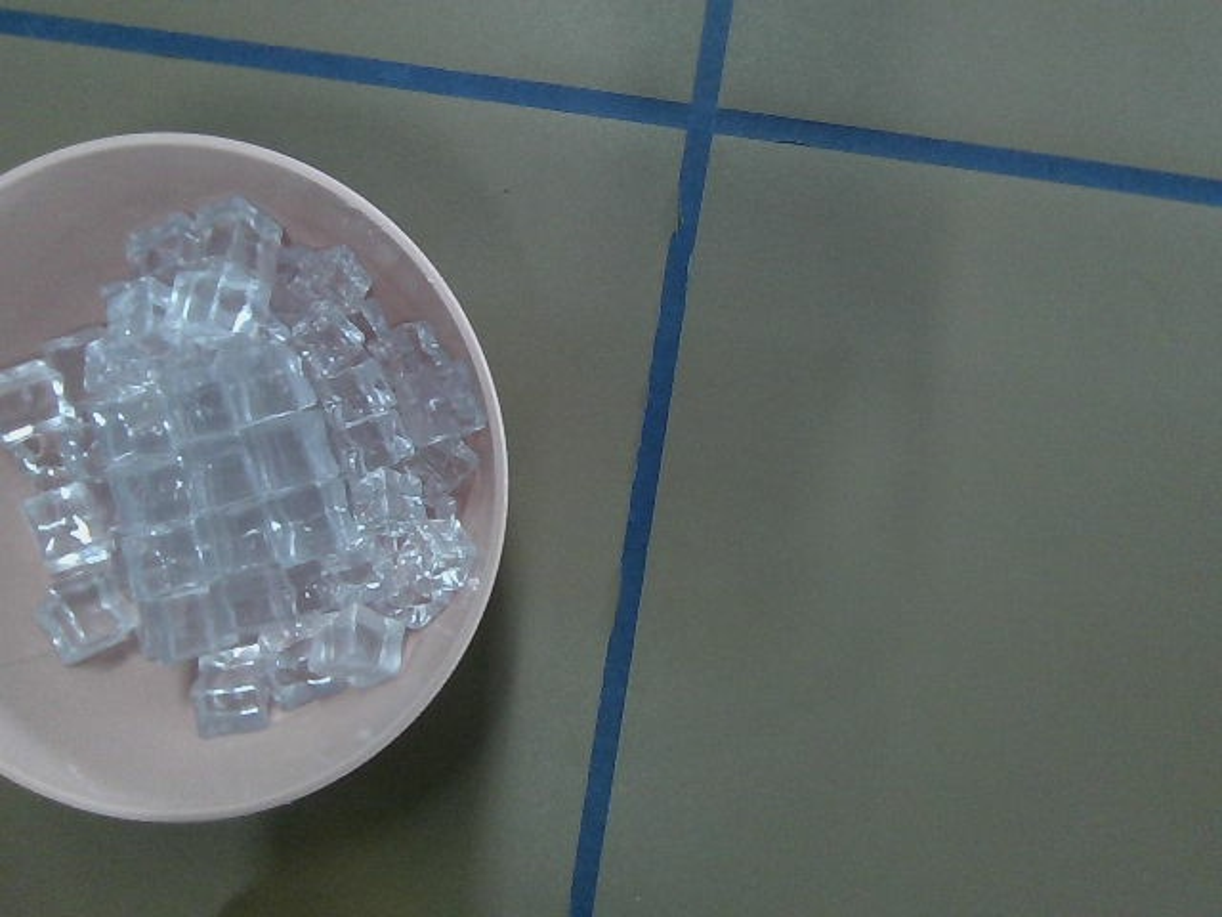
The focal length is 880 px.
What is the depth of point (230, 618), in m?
0.303
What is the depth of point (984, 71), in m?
0.343
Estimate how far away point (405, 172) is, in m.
0.349
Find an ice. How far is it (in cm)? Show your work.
Pixel: (86, 616)
Opposite edges: (48, 635), (120, 592)
Span in pixels = sqrt((120 - 48)^2 + (635 - 592)^2) = 84 px
Physical span ≈ 2.8 cm
Depth = focal length * physical span / span in pixels = 880 * 2.8 / 84 = 29.3 cm
